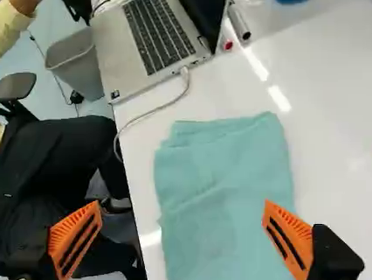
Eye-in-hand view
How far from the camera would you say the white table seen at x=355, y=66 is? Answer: Around 13.1 inches.
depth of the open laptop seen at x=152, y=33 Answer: Roughly 18.7 inches.
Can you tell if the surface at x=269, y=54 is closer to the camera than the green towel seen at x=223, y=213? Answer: No.
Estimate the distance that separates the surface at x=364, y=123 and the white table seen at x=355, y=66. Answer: I get 3.9 inches.
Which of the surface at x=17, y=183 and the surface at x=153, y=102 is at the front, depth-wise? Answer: I'd say the surface at x=153, y=102.
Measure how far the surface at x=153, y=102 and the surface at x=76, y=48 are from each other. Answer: I get 52.9 inches.
